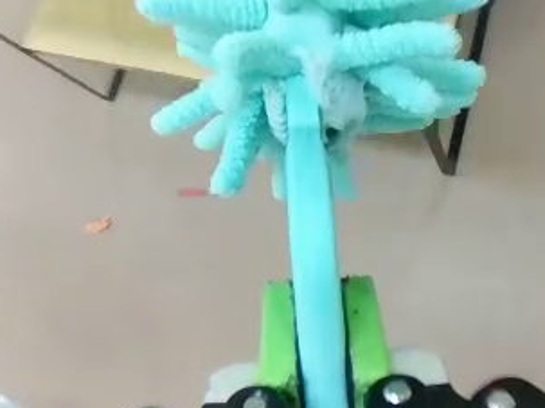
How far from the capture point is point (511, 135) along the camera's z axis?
57.4cm

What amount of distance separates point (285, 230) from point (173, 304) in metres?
0.14

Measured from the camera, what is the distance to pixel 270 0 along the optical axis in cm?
15.7

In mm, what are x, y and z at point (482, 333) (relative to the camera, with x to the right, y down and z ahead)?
(188, 120, 557)

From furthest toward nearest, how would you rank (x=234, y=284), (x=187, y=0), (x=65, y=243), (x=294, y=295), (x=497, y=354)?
(x=65, y=243), (x=234, y=284), (x=497, y=354), (x=187, y=0), (x=294, y=295)

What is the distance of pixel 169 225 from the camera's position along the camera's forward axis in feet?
2.24

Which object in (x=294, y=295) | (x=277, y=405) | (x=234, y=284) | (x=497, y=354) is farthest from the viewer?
(x=234, y=284)

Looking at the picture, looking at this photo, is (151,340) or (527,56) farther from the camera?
(151,340)

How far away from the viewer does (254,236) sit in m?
0.65

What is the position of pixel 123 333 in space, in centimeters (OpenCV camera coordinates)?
(-16.2, 14.2, 68.3)

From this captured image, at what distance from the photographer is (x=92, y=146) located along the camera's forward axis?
2.415 ft

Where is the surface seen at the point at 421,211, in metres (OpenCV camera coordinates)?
(0.139, 0.008, 0.594)

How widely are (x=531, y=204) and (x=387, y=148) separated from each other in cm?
14.8

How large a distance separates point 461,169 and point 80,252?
1.401 ft

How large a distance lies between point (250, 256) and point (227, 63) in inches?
19.54

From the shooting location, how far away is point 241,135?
0.18 metres

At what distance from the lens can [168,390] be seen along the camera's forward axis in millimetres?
654

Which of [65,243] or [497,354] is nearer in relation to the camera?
[497,354]

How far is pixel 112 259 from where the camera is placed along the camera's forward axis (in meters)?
0.70

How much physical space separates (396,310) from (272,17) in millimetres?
468

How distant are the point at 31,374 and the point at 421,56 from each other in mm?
688

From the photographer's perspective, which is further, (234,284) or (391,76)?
(234,284)

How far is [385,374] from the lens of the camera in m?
0.13
